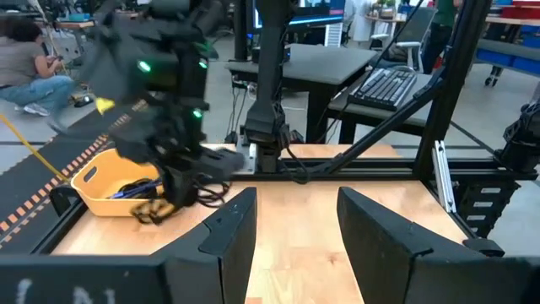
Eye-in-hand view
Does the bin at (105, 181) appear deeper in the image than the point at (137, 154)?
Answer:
Yes.
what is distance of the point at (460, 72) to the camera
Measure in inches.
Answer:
20.2 in.
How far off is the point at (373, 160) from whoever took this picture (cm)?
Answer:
67.7 cm.
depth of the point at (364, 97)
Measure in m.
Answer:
0.864 m.
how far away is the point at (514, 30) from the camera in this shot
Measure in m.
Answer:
3.373 m.
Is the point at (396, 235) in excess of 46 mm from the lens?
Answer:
Yes.
